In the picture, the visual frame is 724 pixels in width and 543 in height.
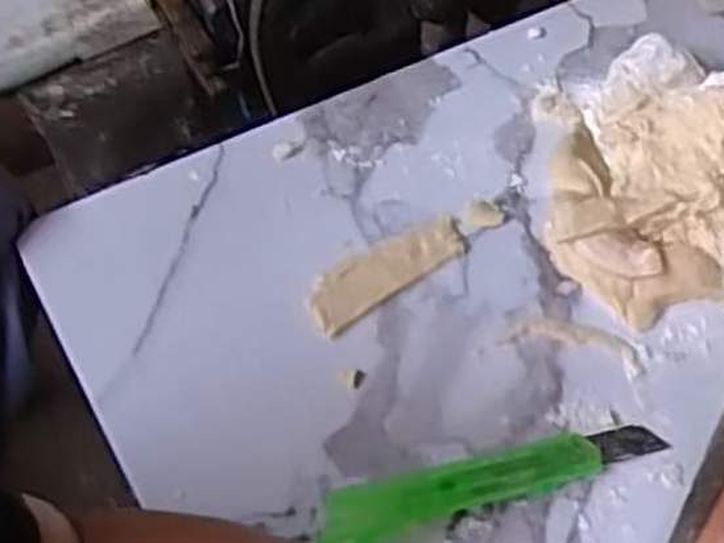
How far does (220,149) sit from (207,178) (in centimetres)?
2.6

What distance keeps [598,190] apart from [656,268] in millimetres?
60

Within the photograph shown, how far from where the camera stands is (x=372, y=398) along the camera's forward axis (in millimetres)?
511

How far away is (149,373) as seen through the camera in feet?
1.75

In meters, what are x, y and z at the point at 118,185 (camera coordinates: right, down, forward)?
(-0.146, -0.052, 0.621)

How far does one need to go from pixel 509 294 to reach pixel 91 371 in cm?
22.3

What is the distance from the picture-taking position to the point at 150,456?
502mm

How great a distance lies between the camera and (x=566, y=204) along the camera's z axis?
1.873ft

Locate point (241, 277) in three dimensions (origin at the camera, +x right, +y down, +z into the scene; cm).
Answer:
(-6.5, 0.3, 56.3)

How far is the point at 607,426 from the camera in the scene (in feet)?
1.61

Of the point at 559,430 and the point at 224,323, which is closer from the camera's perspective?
the point at 559,430

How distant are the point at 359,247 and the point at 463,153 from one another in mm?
94

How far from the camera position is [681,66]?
60.6cm

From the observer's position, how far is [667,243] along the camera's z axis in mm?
552

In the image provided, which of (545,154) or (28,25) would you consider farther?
(28,25)

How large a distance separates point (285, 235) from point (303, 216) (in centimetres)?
1.7

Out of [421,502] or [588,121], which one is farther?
[588,121]

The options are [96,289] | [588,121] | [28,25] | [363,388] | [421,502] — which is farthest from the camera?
[28,25]

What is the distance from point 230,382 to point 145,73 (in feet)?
1.88

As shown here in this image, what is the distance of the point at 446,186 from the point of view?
60.1 centimetres

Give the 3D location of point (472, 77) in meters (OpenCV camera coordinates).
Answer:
(0.072, -0.126, 0.666)

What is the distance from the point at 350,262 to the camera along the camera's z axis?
56.2cm

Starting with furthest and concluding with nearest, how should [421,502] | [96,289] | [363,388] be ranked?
[96,289], [363,388], [421,502]
